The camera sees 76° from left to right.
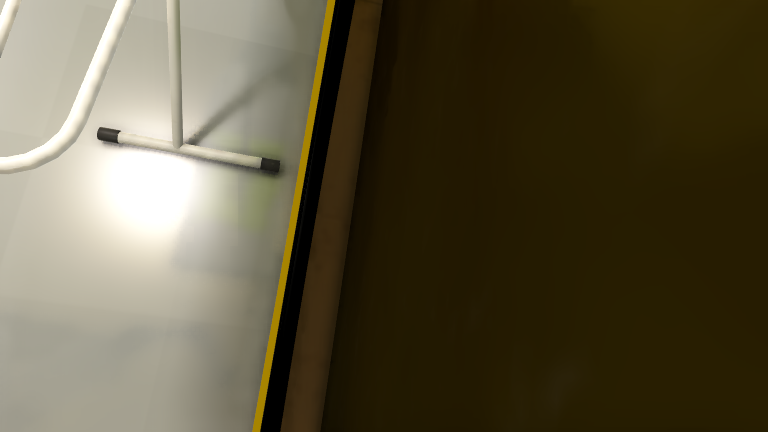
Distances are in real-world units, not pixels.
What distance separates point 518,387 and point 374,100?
906 mm

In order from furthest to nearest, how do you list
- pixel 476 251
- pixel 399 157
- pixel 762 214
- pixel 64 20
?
pixel 64 20 → pixel 399 157 → pixel 476 251 → pixel 762 214

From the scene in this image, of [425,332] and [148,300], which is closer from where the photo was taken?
[425,332]

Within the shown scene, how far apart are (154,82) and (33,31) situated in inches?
10.80

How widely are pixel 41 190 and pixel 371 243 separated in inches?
28.68

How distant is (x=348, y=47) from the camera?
48.51 inches

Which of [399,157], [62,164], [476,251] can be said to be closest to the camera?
[476,251]

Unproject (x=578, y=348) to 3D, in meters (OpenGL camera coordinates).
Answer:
(0.080, -0.054, -0.201)

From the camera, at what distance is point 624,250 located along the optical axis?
0.602 ft

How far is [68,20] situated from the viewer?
1.101 m

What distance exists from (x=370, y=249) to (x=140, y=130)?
642mm

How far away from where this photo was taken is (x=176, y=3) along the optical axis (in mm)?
867

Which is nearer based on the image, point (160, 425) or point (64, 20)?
point (160, 425)

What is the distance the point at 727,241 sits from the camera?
0.141 metres

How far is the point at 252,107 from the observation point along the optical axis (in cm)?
114.3

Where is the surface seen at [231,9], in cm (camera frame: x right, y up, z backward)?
(-36.9, 50.0, -118.9)

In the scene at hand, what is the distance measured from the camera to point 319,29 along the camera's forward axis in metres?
1.226

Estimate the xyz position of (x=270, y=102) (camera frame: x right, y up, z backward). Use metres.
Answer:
(-0.267, 0.267, -1.155)

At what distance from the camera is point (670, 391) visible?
0.497 feet

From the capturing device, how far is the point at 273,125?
1144 mm

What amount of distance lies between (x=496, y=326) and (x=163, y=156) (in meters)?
0.985

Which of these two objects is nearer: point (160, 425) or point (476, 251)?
point (476, 251)

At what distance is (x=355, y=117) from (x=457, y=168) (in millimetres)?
824
